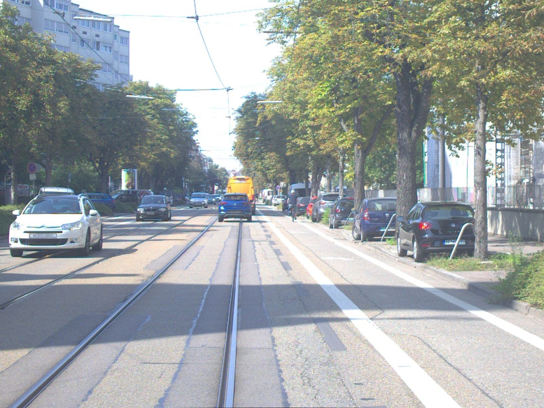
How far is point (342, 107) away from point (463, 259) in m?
25.8

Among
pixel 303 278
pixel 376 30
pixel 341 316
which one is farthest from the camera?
pixel 376 30

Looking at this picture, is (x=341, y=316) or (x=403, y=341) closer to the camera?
(x=403, y=341)

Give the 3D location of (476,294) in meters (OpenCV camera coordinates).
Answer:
(3.39, 1.49, 19.33)

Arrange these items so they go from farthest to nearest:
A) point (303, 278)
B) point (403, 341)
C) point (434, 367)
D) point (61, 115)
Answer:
point (61, 115)
point (303, 278)
point (403, 341)
point (434, 367)

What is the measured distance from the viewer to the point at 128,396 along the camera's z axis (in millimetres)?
8841

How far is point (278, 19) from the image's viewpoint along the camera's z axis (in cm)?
4737

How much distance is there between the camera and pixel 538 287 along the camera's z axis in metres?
16.5

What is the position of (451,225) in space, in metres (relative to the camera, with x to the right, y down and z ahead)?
(4.22, 0.51, 27.44)

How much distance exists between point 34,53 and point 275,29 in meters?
10.0

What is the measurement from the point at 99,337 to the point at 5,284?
24.0ft

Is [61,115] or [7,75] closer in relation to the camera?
[7,75]

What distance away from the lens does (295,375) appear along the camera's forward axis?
980cm

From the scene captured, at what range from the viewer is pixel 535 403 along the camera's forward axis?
874cm

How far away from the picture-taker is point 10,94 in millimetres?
43512

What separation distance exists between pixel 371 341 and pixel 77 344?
302cm

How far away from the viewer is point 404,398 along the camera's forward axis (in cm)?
875

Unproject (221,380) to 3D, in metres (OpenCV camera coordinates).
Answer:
(-0.42, 1.45, 9.63)

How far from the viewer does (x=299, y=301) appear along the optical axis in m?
16.7

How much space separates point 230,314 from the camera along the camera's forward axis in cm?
1465

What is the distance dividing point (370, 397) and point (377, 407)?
1.45 feet

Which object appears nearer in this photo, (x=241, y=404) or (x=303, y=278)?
(x=241, y=404)

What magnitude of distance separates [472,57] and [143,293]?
799 cm
